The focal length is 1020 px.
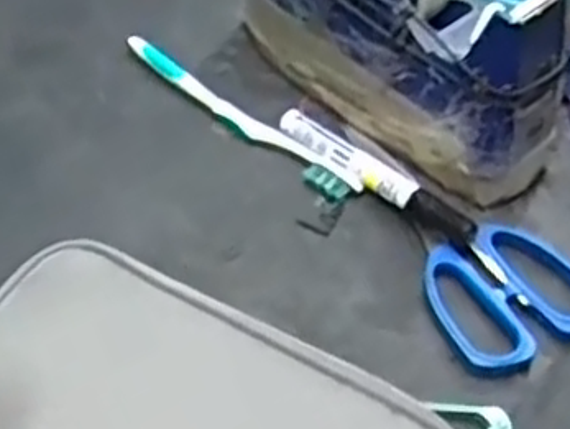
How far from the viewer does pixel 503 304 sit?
527mm

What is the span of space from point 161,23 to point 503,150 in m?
0.24

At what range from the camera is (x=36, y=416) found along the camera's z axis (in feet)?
1.31

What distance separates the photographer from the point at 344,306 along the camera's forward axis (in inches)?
21.10

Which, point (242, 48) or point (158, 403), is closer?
point (158, 403)

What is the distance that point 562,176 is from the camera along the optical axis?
1.952ft

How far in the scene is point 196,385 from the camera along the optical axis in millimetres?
413

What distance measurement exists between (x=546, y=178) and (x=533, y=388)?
0.14 metres

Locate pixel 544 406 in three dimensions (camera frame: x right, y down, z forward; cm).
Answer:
(12.5, 9.3, 49.9)

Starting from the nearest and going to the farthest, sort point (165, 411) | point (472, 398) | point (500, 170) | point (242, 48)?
1. point (165, 411)
2. point (472, 398)
3. point (500, 170)
4. point (242, 48)

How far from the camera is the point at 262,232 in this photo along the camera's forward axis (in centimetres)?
55.8

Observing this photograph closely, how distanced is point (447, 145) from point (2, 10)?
30.6cm

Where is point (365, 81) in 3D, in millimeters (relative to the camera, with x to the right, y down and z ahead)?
(45, -75, 583)

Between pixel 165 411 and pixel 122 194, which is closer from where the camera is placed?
pixel 165 411

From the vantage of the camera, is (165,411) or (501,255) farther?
(501,255)

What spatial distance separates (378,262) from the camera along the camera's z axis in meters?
0.55

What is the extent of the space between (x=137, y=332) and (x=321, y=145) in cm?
19.9

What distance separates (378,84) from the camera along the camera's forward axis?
0.58 m

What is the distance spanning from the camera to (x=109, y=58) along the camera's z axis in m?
0.63

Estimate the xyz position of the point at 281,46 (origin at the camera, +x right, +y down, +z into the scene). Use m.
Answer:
(-0.002, -0.102, 0.625)

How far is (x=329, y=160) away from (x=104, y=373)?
0.21m

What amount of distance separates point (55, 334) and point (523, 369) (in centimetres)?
23.5

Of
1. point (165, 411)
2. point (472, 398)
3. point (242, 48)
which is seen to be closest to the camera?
point (165, 411)
